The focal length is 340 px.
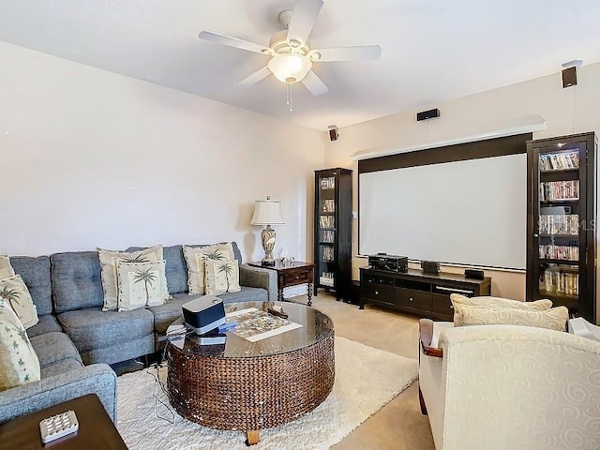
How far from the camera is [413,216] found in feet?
14.3

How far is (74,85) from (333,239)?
11.3 ft

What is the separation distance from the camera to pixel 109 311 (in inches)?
105

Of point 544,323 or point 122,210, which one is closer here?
point 544,323

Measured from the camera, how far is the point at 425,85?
358 cm

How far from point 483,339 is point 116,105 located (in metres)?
3.56

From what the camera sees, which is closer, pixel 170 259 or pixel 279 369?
pixel 279 369

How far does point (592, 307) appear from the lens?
2.91 meters

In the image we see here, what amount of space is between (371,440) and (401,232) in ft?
10.0

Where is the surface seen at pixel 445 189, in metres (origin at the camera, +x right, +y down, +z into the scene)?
(1.73, -0.42, 4.06)

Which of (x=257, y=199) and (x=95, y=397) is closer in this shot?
(x=95, y=397)

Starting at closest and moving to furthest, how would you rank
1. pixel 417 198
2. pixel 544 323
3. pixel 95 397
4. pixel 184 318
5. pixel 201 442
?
pixel 95 397 → pixel 544 323 → pixel 201 442 → pixel 184 318 → pixel 417 198

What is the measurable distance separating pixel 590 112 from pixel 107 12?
13.4 feet

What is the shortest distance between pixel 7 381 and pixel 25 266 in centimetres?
171

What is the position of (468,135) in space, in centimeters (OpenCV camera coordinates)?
(187, -100, 380)

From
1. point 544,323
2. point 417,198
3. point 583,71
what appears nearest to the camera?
point 544,323

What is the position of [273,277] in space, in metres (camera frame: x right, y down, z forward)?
(-0.28, 0.55, 3.53)

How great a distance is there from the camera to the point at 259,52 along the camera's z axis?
7.50 ft

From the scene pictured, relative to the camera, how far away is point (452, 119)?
4031 millimetres

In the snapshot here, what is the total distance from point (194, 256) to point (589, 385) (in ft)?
9.91

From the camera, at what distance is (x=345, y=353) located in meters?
2.86

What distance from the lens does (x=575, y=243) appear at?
3.03 m

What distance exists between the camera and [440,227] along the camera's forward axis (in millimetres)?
4109
